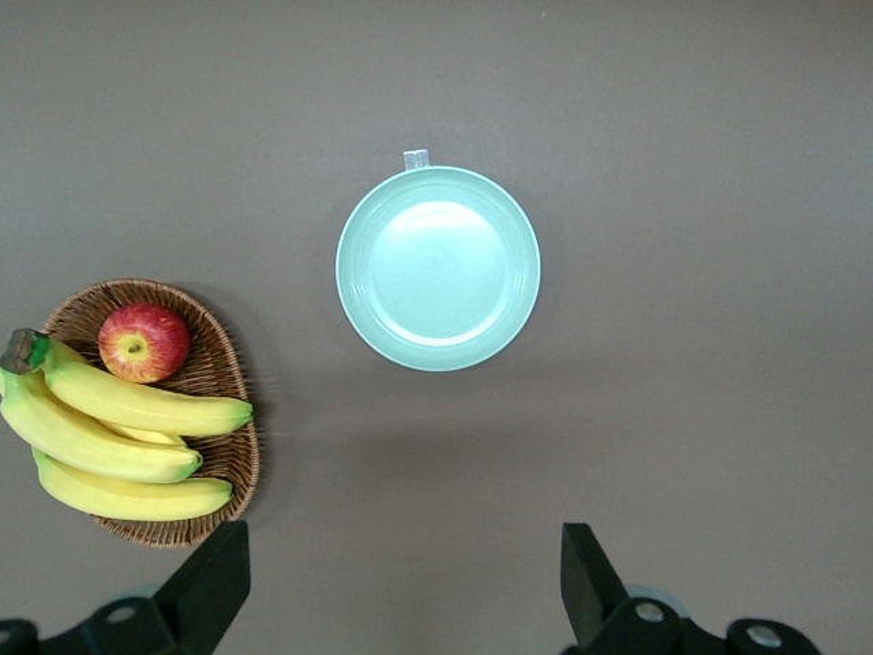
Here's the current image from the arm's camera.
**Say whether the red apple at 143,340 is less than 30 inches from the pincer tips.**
Yep.

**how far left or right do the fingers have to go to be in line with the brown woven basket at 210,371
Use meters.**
Left by 0.225 meters.

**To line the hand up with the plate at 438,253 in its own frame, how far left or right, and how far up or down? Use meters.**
Right by 0.007 meters / up by 0.110 meters.

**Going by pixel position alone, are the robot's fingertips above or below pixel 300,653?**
Above.

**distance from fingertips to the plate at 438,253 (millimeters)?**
390 millimeters.

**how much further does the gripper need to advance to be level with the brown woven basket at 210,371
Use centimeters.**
37.4 centimeters.

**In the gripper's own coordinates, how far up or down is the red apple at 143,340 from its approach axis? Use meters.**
Up by 0.028 meters.

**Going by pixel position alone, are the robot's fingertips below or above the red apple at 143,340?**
Below.

